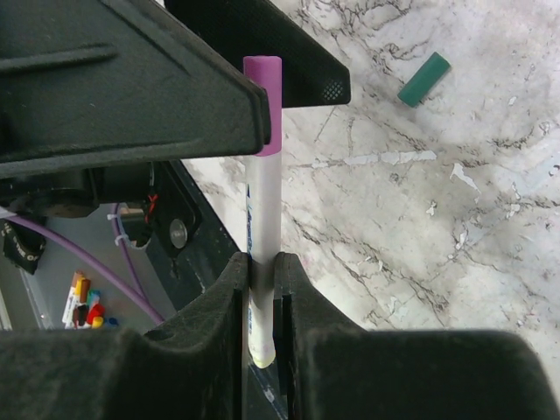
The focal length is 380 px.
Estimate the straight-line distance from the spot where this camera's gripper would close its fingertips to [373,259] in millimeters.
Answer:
125

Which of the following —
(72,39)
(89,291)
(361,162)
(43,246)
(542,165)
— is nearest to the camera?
(72,39)

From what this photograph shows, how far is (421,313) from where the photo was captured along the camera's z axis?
9.19 inches

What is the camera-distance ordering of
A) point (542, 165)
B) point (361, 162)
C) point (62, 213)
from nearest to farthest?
point (542, 165) → point (361, 162) → point (62, 213)

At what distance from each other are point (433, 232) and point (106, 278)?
461 millimetres

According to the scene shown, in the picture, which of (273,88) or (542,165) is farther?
(542,165)

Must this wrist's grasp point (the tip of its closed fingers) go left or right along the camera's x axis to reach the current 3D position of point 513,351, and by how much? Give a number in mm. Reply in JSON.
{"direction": "right", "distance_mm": 26}

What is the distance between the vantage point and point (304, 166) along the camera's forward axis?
0.934 feet

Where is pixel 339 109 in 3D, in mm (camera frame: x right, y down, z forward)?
(41, -69, 261)

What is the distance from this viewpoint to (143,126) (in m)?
0.09

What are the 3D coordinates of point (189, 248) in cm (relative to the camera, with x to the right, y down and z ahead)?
(-9.3, 4.0, 39.2)

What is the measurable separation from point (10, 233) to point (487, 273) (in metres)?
0.77

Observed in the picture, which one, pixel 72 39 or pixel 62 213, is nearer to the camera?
pixel 72 39

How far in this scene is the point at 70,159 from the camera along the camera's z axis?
91 millimetres

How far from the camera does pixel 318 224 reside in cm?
28.1

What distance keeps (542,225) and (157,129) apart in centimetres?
19.1

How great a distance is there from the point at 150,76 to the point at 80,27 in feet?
0.06

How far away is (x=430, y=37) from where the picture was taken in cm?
21.7

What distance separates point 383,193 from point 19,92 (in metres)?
0.20

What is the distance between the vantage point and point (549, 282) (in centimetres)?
18.7

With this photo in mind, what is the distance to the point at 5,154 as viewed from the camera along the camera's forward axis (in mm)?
99

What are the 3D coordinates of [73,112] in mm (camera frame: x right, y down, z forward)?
(-50, -24, 91)

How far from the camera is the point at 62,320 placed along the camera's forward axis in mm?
627

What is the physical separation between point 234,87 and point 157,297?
0.41 meters

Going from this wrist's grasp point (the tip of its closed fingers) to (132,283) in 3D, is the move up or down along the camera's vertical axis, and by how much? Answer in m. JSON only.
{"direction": "down", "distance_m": 0.073}

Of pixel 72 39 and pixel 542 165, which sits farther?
pixel 542 165

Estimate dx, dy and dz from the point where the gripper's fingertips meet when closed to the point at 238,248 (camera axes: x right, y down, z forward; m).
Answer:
(-0.032, 0.016, 0.195)
